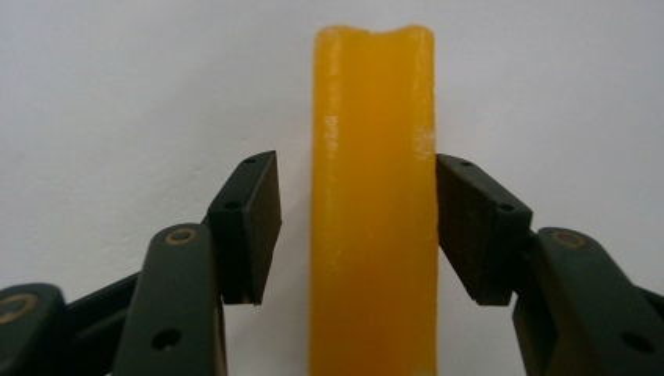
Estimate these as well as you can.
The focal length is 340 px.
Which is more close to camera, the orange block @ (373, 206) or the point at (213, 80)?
The orange block @ (373, 206)

